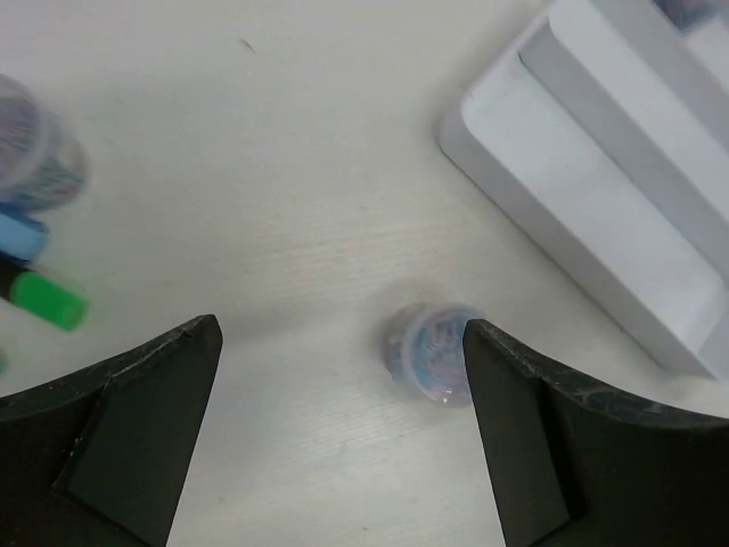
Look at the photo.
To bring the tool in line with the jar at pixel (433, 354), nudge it right.
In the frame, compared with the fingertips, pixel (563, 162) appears higher.
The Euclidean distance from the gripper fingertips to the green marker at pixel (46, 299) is 18.7cm.
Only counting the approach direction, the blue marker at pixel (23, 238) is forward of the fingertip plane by 8.9cm.
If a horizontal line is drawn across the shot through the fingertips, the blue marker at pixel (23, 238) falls above it.
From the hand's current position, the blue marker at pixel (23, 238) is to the left.
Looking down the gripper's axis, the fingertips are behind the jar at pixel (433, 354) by 4.4cm.
